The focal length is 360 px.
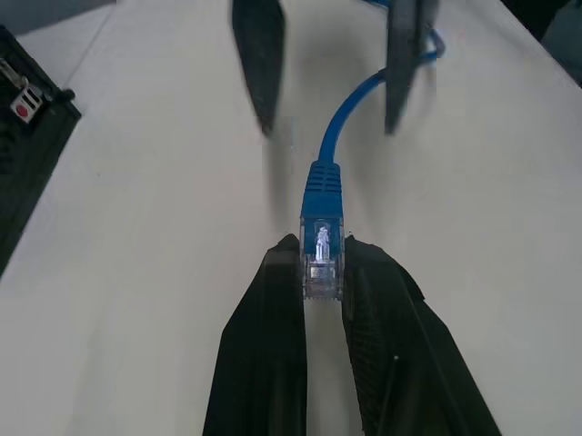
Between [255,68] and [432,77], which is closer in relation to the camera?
[255,68]

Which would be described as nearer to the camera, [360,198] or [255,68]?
[255,68]

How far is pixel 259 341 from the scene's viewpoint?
64 millimetres

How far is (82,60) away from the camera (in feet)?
1.292

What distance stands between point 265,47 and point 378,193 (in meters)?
0.089

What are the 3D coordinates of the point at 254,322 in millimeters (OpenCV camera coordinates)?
(-7, 19, 67)

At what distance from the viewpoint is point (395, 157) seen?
7.42 inches

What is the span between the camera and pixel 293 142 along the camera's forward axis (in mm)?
213

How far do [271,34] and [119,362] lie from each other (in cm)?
14.8

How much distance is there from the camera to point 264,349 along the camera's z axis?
62mm

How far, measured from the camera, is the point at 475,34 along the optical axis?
0.777 ft

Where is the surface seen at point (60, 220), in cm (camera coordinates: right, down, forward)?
(-15.3, -0.1, 23.7)

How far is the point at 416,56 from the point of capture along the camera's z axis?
10.4 centimetres

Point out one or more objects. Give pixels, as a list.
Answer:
- blue ethernet cable (323, 204)

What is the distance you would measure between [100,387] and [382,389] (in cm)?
13.9

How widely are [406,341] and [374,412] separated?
1.5cm

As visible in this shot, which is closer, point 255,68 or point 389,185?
point 255,68

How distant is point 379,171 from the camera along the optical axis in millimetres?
186
